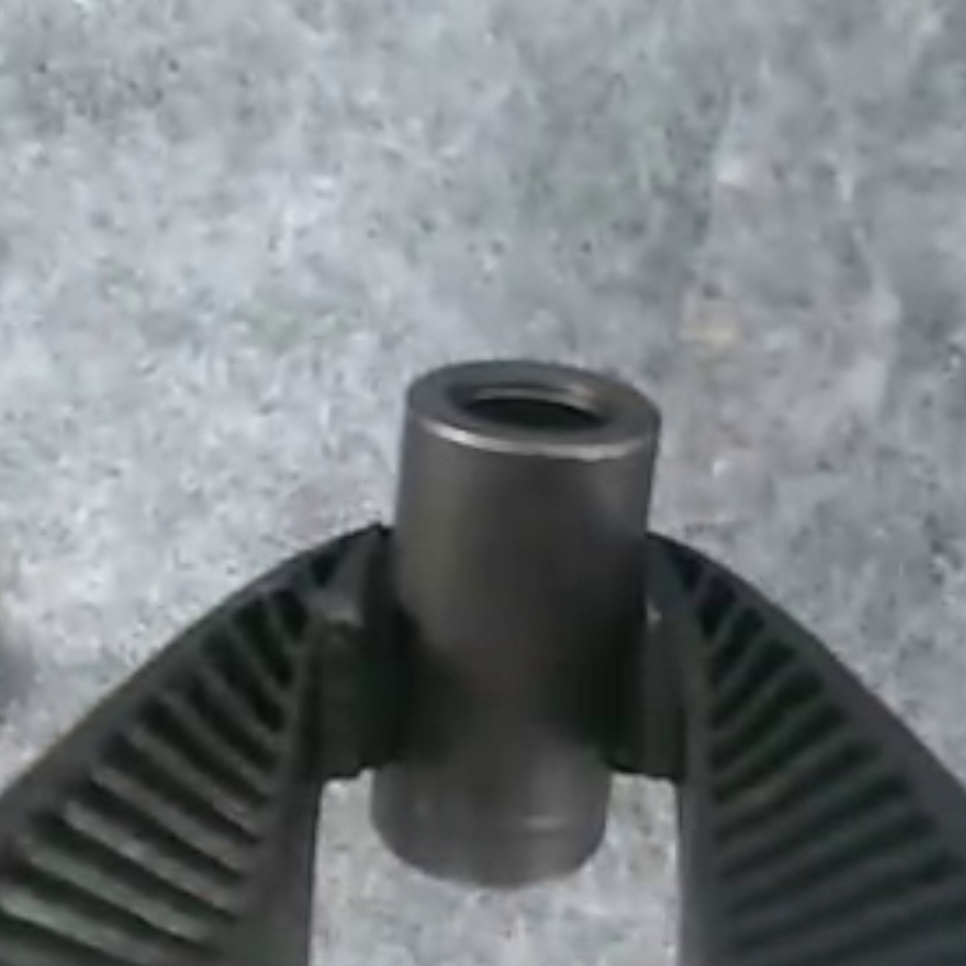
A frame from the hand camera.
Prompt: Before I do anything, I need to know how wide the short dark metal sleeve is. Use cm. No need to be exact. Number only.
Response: 2

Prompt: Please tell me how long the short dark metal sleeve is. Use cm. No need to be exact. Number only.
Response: 4

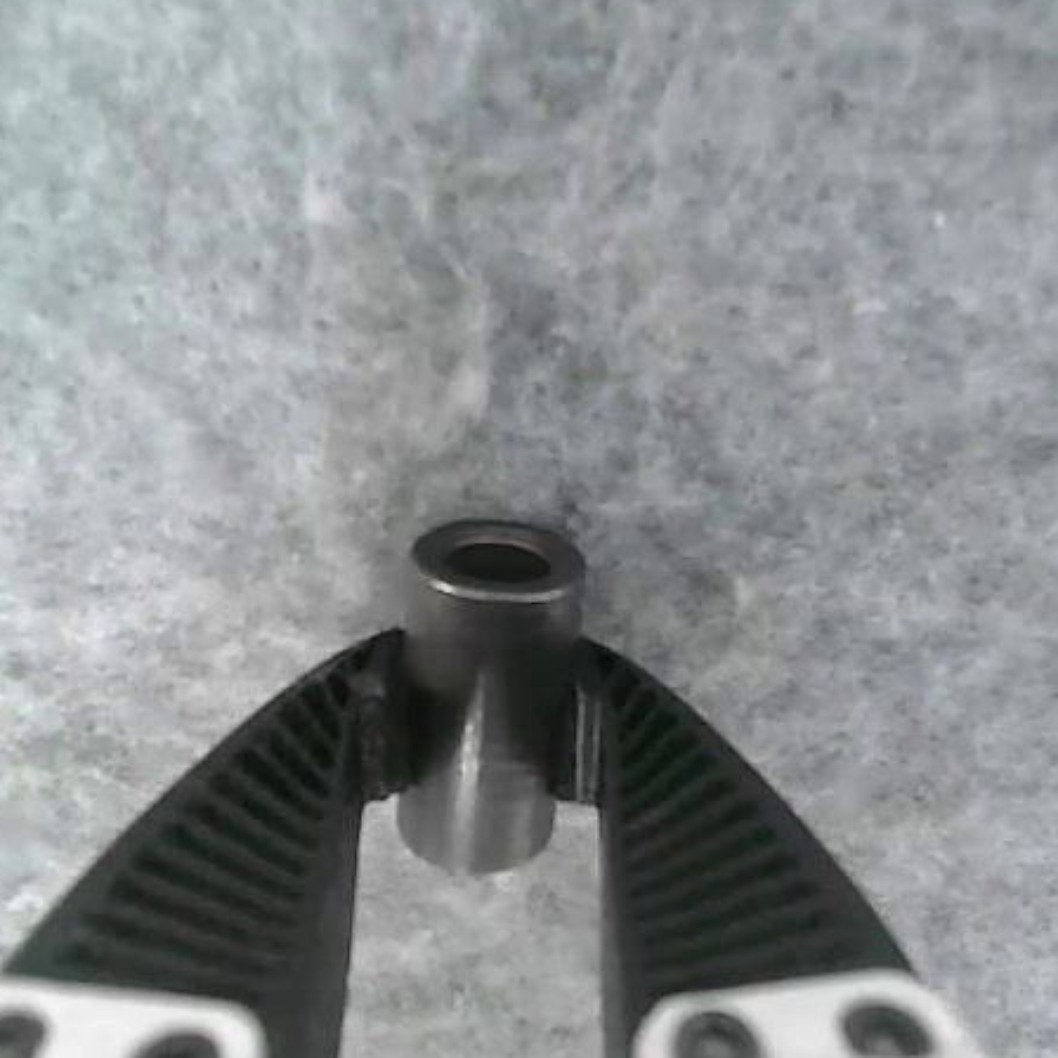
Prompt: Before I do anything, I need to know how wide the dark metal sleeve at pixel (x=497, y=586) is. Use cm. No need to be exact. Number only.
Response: 2

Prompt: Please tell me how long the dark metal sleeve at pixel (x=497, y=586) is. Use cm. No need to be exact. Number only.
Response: 4

